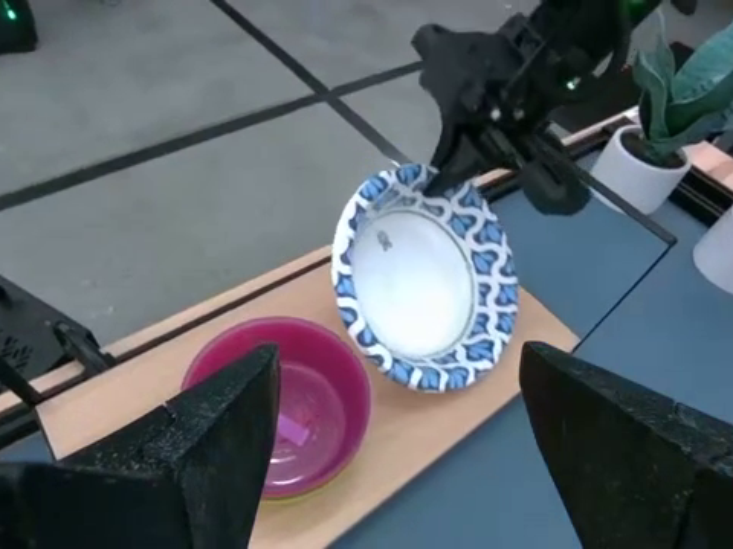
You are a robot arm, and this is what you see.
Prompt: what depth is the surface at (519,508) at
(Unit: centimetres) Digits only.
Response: 40.0

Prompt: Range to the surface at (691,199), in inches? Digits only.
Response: 27.0

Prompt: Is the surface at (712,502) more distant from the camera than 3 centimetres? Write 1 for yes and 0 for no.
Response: 1

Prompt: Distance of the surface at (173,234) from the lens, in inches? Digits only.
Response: 59.5

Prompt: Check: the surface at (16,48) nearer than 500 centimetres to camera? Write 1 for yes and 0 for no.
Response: 1

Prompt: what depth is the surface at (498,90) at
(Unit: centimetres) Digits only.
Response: 31.7

